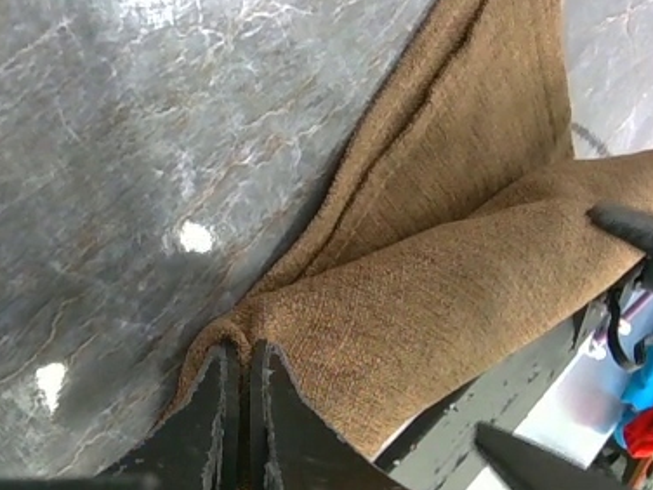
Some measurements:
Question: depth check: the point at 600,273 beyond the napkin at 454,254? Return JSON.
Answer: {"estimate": true}

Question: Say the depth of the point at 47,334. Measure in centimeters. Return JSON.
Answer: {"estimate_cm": 12}

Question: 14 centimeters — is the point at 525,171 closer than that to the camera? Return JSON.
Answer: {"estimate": false}

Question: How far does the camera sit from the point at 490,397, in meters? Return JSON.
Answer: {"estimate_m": 0.38}

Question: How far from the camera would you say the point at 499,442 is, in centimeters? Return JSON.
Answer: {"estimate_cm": 22}

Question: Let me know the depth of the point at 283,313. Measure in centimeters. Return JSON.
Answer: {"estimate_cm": 16}

